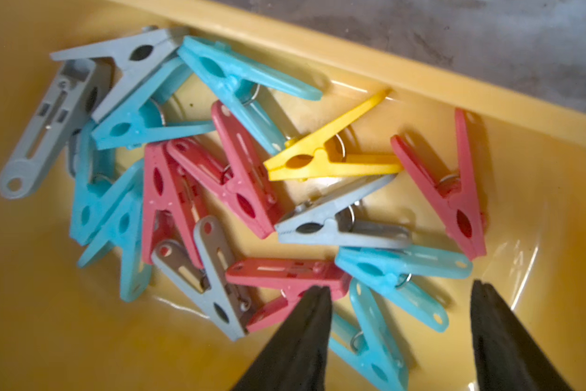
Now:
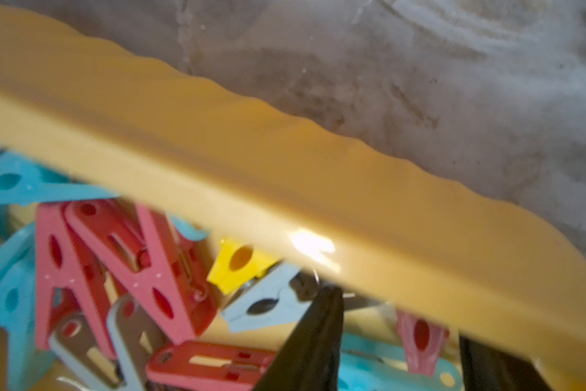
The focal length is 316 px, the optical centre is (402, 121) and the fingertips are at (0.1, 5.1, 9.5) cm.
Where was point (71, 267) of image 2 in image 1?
[170, 193]
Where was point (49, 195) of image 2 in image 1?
[152, 137]
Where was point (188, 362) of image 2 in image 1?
[256, 269]
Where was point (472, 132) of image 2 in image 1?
[480, 65]
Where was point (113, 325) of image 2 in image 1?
[199, 240]
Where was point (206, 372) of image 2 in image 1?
[271, 274]
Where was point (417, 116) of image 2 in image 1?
[435, 57]
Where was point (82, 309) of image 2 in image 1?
[176, 229]
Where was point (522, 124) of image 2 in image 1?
[518, 54]
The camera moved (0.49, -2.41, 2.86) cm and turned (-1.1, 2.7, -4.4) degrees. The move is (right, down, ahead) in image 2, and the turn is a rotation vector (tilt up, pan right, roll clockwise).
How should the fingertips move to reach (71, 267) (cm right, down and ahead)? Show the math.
In image 1: (170, 193)
Lens distortion: small
Corrected for the turn = (170, 193) rotated by (1.1, -2.7, 4.4) degrees = (142, 170)
Parallax in y = 170 − 267 = -97 px
Pixels from centre = 170 − 121 = 49 px
Depth = (focal length × move down − pixels from centre × move ahead) ÷ parallax = (316 × (-2.41) − 49 × 2.86) ÷ (-97) = (-761.56 − 140.14) ÷ (-97) = -901.7 ÷ (-97) = 9.3 cm
Right of the camera ≈ -9.8 cm
Down from the camera ≈ 4.0 cm
Offset = (right, down, depth) − fingertips = (-9.8, 4.0, 9.3) − (0.1, 5.1, 9.5) = (-9.9, -1.1, -0.2) cm
Between the fingers? no
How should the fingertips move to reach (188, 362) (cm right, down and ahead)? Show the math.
In image 1: (256, 269)
Lens distortion: small
Corrected for the turn = (256, 269) rotated by (1.1, -2.7, 4.4) degrees = (228, 253)
Parallax in y = 253 − 362 = -109 px
Pixels from centre = 253 − 121 = 132 px
Depth = (focal length × move down − pixels from centre × move ahead) ÷ parallax = (316 × (-2.41) − 132 × 2.86) ÷ (-109) = (-761.56 − 377.52) ÷ (-109) = -1139.08 ÷ (-109) = 10.5 cm
Right of the camera ≈ -7.1 cm
Down from the camera ≈ 7.5 cm
Offset = (right, down, depth) − fingertips = (-7.1, 7.5, 10.5) − (0.1, 5.1, 9.5) = (-7.2, 2.4, 1.0) cm
Between the fingers? no
